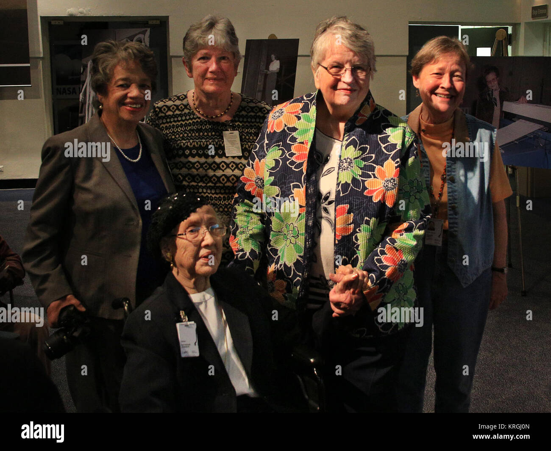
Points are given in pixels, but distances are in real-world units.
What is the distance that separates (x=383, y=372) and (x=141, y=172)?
104 cm

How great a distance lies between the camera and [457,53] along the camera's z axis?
196 centimetres

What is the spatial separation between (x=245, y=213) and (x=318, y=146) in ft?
1.11

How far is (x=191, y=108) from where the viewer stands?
2.02 m

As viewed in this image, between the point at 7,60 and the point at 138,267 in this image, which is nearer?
the point at 138,267

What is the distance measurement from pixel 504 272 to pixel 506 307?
1972 millimetres

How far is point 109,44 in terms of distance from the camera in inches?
66.0

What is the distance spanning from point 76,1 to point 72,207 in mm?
1351

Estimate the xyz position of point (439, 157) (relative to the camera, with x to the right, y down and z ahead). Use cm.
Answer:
(63, -26, 202)

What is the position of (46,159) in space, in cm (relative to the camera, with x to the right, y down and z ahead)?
(-71, -20, 162)

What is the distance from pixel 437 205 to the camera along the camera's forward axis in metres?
2.01

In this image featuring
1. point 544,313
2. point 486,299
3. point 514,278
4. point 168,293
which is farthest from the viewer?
point 514,278

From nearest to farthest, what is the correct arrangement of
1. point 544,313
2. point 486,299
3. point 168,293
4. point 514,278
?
point 168,293 < point 486,299 < point 544,313 < point 514,278

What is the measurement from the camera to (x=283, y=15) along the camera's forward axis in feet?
15.4

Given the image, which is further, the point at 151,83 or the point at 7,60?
the point at 7,60

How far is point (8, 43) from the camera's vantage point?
7.82 feet

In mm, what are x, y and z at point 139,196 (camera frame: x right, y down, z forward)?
(-440, -93, 1695)

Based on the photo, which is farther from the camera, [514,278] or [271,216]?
[514,278]

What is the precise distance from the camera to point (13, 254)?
207 centimetres

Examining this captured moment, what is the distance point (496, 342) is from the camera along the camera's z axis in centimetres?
333

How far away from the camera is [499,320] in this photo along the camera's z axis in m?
3.69

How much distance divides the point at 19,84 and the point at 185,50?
3.19ft

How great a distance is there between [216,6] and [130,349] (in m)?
2.89
